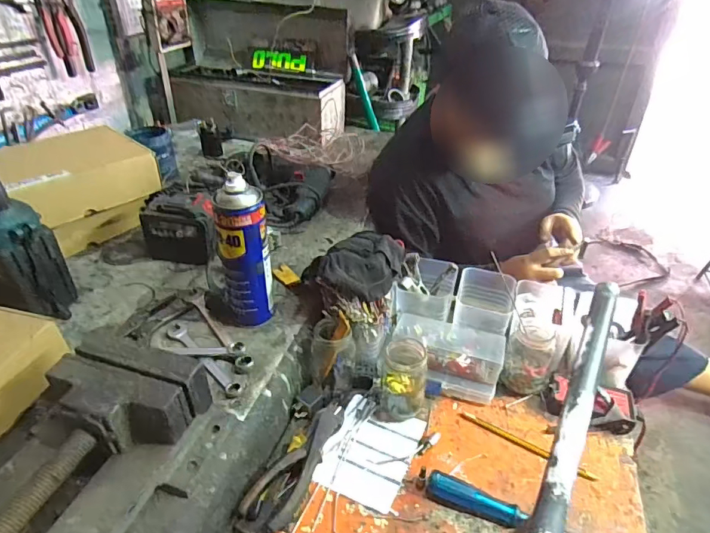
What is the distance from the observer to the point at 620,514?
545 millimetres

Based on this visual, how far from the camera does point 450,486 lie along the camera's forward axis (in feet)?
1.784

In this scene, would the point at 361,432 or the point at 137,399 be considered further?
the point at 361,432

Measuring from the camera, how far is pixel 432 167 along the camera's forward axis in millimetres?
957

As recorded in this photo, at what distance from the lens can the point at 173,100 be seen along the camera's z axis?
123.4 centimetres

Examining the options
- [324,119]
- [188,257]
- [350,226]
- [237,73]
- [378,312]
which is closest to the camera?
[378,312]

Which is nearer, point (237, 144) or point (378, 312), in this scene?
point (378, 312)

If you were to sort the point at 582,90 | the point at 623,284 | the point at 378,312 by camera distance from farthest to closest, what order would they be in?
the point at 582,90, the point at 623,284, the point at 378,312

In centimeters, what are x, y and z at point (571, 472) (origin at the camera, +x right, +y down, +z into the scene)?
(16.3, 15.5, 35.2)

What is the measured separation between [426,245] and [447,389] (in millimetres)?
354

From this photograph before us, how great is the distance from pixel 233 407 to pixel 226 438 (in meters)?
0.044

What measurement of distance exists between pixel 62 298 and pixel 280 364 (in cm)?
33.7

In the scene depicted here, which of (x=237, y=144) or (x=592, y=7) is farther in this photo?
(x=592, y=7)

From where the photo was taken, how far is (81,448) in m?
0.442

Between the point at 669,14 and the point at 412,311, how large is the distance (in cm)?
212.8

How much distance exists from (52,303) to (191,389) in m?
0.308

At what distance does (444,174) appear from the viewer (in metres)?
0.908

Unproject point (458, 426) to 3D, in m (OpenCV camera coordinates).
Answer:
(0.142, 0.218, 0.637)

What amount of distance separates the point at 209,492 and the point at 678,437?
4.032 feet

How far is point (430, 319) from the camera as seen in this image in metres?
0.736

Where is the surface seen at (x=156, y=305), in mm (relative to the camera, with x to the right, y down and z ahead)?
(-303, 59, 712)

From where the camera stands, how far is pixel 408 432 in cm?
62.5

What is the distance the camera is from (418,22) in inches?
52.75
